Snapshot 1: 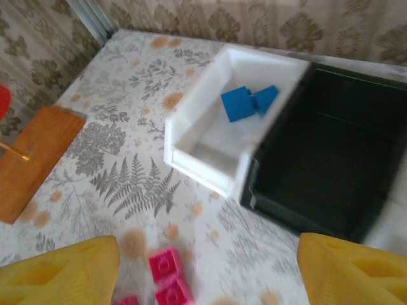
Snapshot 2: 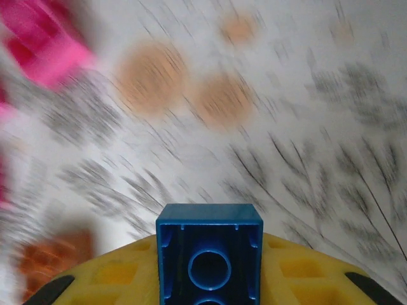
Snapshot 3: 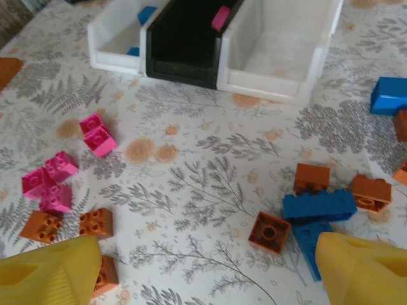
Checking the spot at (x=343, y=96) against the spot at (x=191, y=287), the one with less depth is the spot at (x=191, y=287).
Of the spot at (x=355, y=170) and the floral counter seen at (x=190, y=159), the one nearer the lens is the spot at (x=355, y=170).
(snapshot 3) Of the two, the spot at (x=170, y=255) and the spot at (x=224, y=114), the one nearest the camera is the spot at (x=170, y=255).
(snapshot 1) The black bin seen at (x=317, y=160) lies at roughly 30.8 centimeters from the camera.
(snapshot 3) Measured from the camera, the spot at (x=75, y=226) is 30.8 centimeters away.
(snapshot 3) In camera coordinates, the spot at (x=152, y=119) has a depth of 37.3 centimeters.
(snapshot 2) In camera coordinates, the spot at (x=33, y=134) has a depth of 14.9 centimeters.
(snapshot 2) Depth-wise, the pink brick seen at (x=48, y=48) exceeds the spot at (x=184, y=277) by 5.3 centimeters.
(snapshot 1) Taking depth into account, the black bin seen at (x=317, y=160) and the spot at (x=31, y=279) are 30.6 centimeters apart.
